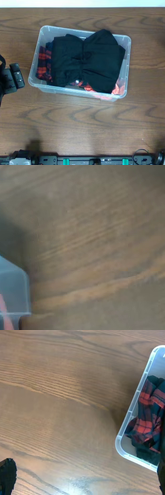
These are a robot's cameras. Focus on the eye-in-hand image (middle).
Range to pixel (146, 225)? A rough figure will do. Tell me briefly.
Judging by eye, pixel (146, 225) is 16 inches from the camera.

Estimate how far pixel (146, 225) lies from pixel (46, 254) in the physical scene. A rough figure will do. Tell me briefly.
As the crow flies, pixel (46, 254) to pixel (146, 225) is 6 inches.

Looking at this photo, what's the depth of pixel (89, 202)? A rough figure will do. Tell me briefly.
Judging by eye, pixel (89, 202) is 17 inches from the camera.

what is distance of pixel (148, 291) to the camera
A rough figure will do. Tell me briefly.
From the lens, pixel (148, 291) is about 15 inches away.

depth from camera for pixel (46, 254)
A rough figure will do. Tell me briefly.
The range from the camera to pixel (46, 254) is 17 inches.

